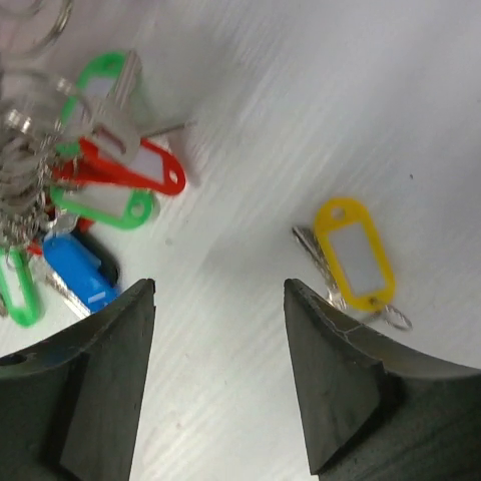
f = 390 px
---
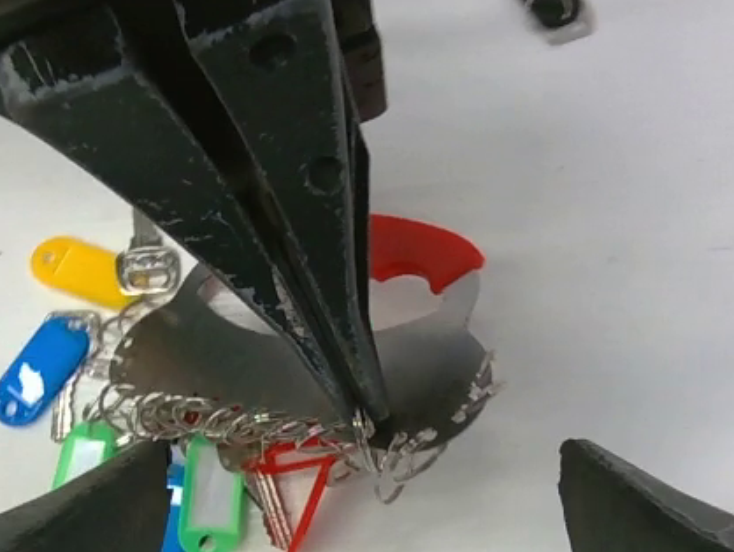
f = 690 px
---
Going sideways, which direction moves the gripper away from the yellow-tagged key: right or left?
right

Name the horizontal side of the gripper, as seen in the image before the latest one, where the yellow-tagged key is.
right

